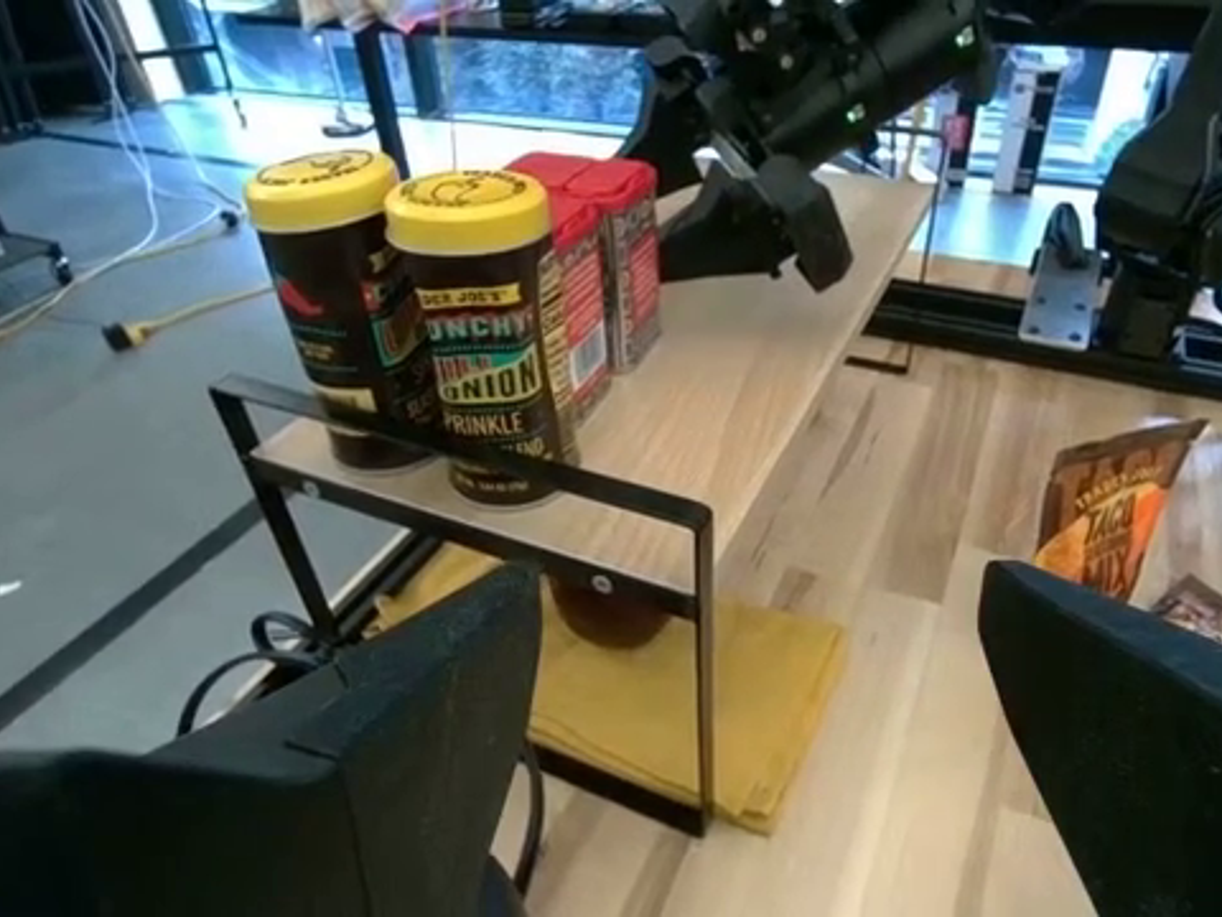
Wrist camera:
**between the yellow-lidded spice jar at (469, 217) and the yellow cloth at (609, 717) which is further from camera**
the yellow cloth

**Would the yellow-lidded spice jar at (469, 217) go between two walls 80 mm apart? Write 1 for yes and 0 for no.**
1

